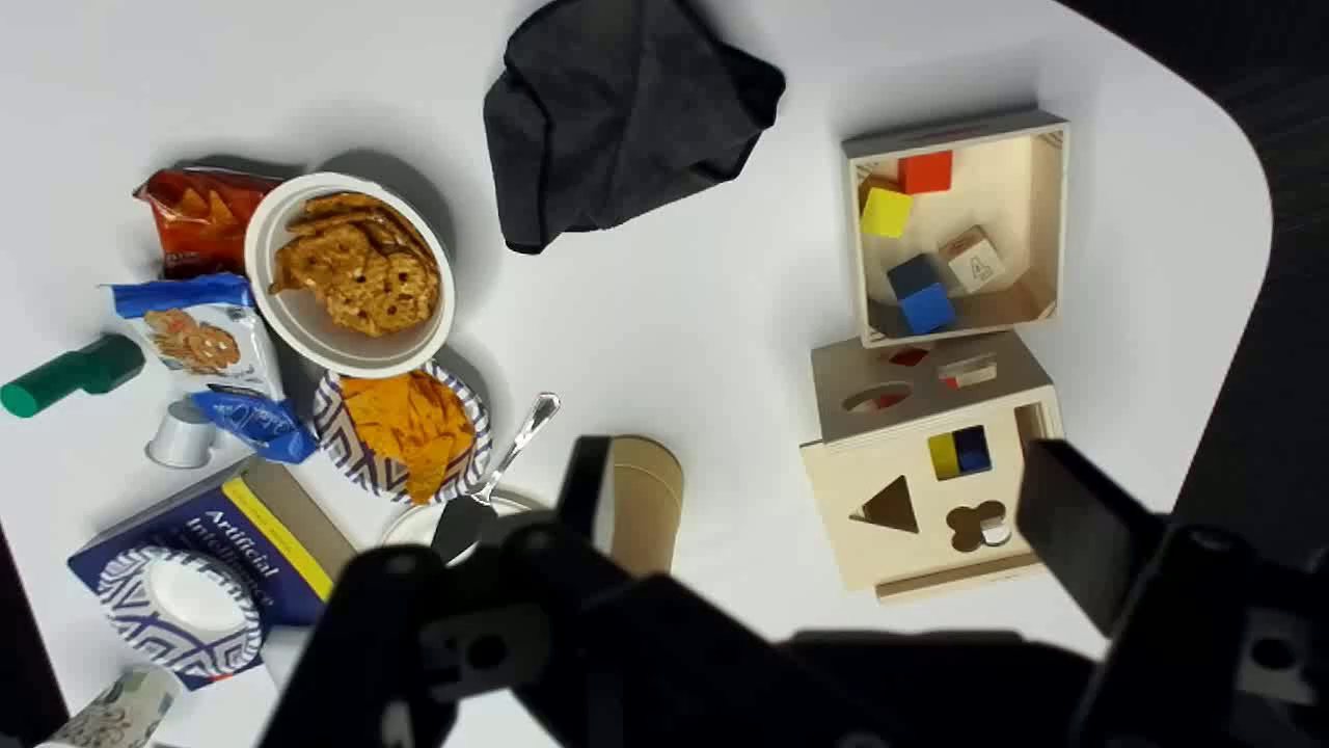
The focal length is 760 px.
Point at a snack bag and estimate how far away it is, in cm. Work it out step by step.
Location: (195, 323)
Edge pixels: (168, 280), (314, 448)
Apparent size = sqrt((314 - 168)**2 + (448 - 280)**2) = 223 px
True size ~ 16.9 cm
Depth = focal length * true size / apparent size = 760 * 16.9 / 223 = 57.6 cm
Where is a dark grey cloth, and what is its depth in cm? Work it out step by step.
Location: (629, 105)
Edge pixels: (489, 146), (749, 55)
Apparent size = sqrt((749 - 489)**2 + (146 - 55)**2) = 275 px
True size ~ 18.9 cm
Depth = focal length * true size / apparent size = 760 * 18.9 / 275 = 52.2 cm
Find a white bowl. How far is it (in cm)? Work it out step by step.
Location: (357, 354)
Edge pixels: (315, 172), (384, 377)
Apparent size = sqrt((384 - 315)**2 + (377 - 172)**2) = 216 px
True size ~ 15.6 cm
Depth = focal length * true size / apparent size = 760 * 15.6 / 216 = 54.9 cm
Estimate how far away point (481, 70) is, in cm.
53.9
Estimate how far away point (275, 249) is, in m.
0.566
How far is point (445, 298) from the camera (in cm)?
55.5
